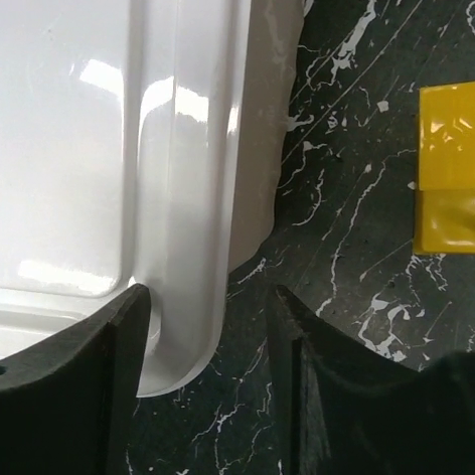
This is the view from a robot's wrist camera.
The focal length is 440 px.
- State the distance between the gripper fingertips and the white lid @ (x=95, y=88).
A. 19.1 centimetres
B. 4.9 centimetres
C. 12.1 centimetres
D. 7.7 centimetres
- D
